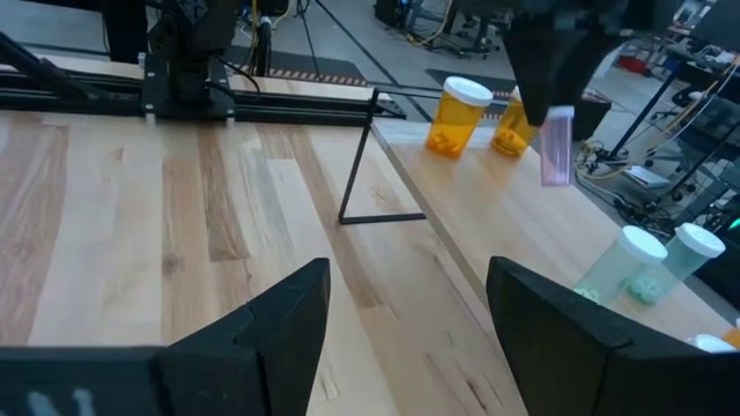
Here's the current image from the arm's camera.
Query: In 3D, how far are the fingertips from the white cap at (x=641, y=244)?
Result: 18.1 centimetres.
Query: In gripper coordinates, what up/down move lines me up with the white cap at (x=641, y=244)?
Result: Down 4.0 centimetres.
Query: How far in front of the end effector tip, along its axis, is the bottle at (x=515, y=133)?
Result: 30.6 centimetres.
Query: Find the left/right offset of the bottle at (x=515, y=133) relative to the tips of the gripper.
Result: Right 13.7 centimetres.
